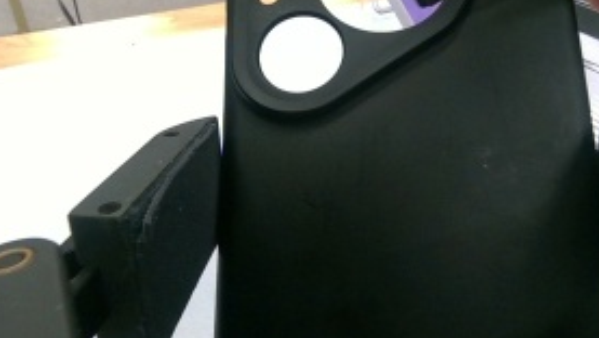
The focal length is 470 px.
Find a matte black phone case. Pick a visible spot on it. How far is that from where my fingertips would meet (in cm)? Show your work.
Where the fingertips would meet: at (401, 147), depth ≈ 11.2 cm
Matte black phone case: at (418, 269), depth ≈ 8.3 cm
Forward = object depth - fingertip depth = 8.3 - 11.2 = -2.9 cm
Right of the fingertips ≈ 0.1 cm
Down from the fingertips ≈ 2.1 cm
Total distance = sqrt(forward^2 + right^2 + down^2) = sqrt((-2.9)^2 + 0.1^2 + 2.1^2) = 3.6 cm
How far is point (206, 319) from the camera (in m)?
0.186
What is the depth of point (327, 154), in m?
0.087
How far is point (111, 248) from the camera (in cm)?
6.3
